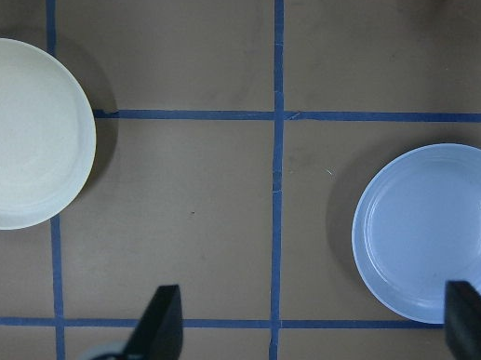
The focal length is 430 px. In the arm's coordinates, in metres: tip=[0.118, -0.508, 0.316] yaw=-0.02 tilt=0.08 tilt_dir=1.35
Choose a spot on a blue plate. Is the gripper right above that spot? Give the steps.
Blue plate: pixel (445, 215)
Spot straight below the gripper: (285, 180)
Offset right in the picture ≈ 0.178 m
Offset up in the picture ≈ -0.043 m
Picture right, in the arm's axes = (cos(yaw), sin(yaw)) = (cos(-0.02), sin(-0.02)) = (1.000, -0.020)
Picture up, in the arm's axes = (-sin(yaw), cos(yaw)) = (0.020, 1.000)
Move = offset right × picture right + offset up × picture up = 0.178 × (1.000, -0.020) + (-0.043) × (0.020, 1.000) = (0.177, -0.047) m
Goal = tip + move = (0.118, -0.508) + (0.177, -0.047) = (0.295, -0.555) m
Length of the move = √(0.177² + (-0.047)²) = 0.183 m
Lined up (within 0.02 m)? 0.183 ≥ 0.02, so no
